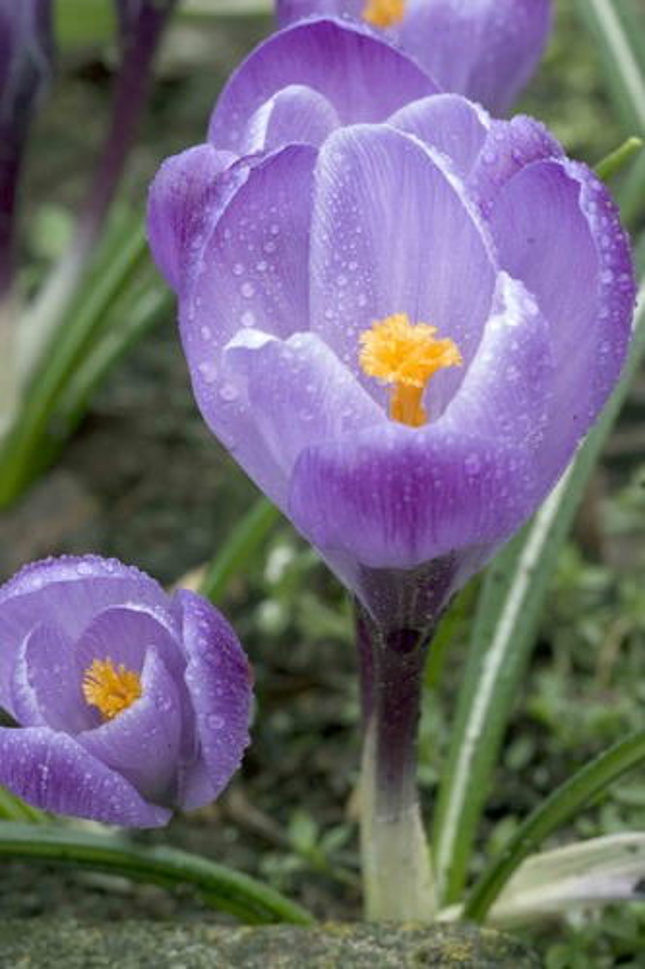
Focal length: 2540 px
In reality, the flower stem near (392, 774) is 0.006 metres wide.
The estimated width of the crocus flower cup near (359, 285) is 0.041 metres.
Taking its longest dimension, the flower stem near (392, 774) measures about 0.030 metres.
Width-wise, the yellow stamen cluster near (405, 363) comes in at 0.009 metres.
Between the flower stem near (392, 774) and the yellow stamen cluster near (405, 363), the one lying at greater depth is the flower stem.
